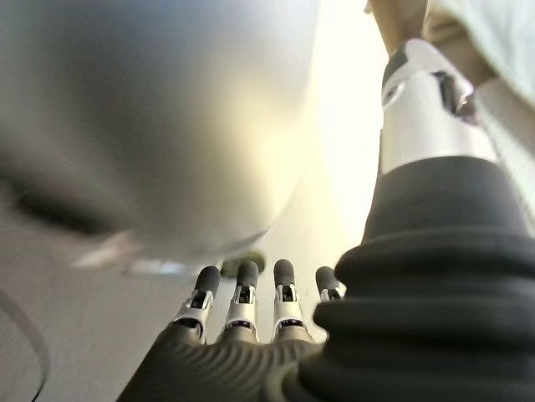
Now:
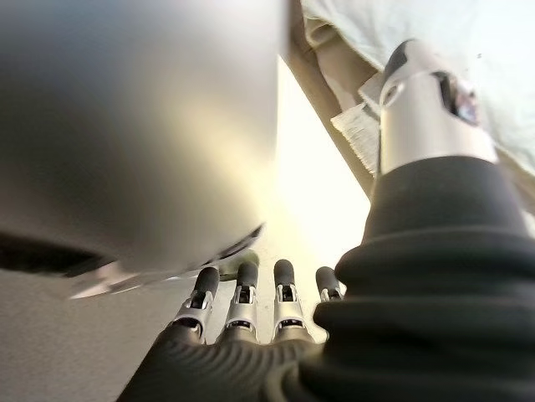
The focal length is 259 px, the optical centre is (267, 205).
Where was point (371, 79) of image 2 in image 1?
[486, 83]
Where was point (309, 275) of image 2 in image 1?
hidden
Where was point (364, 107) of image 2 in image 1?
hidden
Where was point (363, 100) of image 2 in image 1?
hidden
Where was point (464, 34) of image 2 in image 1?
out of view
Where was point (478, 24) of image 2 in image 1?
out of view
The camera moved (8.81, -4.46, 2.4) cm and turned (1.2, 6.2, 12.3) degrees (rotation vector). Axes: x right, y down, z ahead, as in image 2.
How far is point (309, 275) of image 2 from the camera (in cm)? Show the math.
Match in image 1: hidden, so can't triangulate
Estimated depth ~ 64.9 cm
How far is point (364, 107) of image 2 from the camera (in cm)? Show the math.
Match in image 1: hidden, so can't triangulate
Estimated depth ~ 46.6 cm
